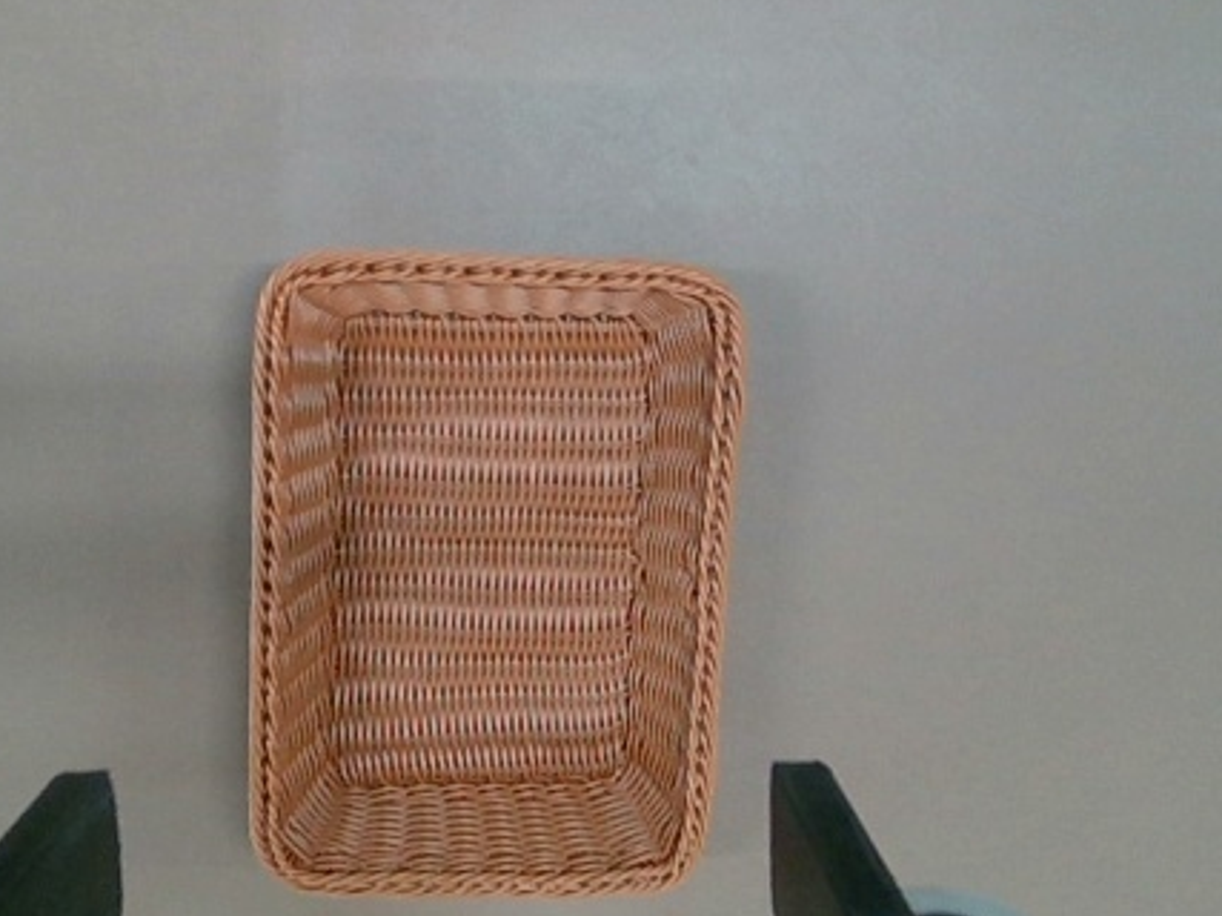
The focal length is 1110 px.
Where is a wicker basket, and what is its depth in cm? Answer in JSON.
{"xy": [496, 436], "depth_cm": 61.6}
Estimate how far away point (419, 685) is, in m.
0.637
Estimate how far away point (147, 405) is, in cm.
60.7
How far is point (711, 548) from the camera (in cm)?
57.4
